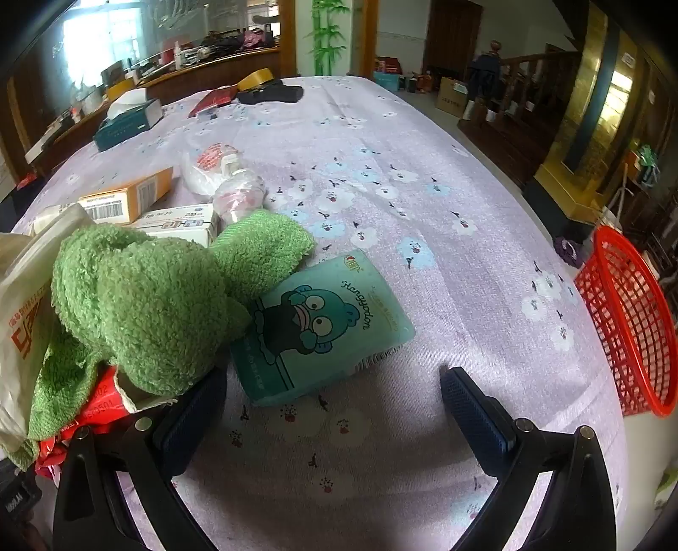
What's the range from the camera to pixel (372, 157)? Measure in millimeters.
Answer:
Approximately 225 mm.
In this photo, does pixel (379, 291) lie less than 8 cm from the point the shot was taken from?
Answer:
No.
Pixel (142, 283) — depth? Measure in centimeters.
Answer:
It's roughly 6.3 cm from the lens.
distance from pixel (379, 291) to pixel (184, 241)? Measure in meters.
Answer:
They're about 0.083 m apart.
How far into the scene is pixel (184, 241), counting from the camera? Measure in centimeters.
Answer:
It's roughly 8.2 cm from the lens.
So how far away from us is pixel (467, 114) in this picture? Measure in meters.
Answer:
Close to 2.217 m.
